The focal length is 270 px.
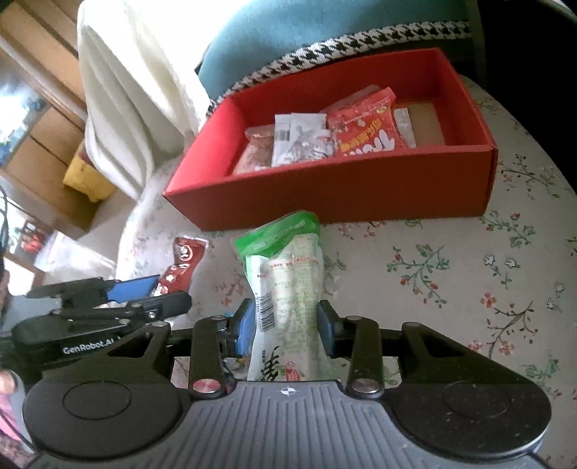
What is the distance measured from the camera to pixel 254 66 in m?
0.277

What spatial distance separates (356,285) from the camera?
19.1 cm

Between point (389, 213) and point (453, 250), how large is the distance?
0.057 metres

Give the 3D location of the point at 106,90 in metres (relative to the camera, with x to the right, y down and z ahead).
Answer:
(-0.294, -0.248, 0.304)

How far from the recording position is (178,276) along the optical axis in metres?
0.201

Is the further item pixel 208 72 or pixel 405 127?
pixel 208 72

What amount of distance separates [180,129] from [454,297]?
384mm

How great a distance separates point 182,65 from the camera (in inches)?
10.06

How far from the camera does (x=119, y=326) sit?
0.126 metres

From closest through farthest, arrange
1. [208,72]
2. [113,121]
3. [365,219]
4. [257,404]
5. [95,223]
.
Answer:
[257,404] → [365,219] → [208,72] → [113,121] → [95,223]

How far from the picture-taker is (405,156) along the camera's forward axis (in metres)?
0.146

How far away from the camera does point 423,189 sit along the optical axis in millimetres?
165

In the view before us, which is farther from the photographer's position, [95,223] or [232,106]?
[95,223]

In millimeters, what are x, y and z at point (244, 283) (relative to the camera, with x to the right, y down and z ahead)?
(-40, 35, 236)

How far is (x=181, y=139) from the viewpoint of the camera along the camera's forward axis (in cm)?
42.6

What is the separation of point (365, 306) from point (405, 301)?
29mm

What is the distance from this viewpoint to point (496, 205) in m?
0.165

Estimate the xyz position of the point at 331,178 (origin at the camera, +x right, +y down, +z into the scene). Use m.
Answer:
(0.029, -0.045, 0.179)

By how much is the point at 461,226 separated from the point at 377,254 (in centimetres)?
7.0

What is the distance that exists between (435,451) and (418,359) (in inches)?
1.30

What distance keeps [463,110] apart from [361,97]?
13.5cm

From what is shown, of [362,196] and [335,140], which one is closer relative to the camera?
[362,196]

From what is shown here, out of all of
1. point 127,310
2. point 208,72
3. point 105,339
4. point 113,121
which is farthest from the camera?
point 113,121
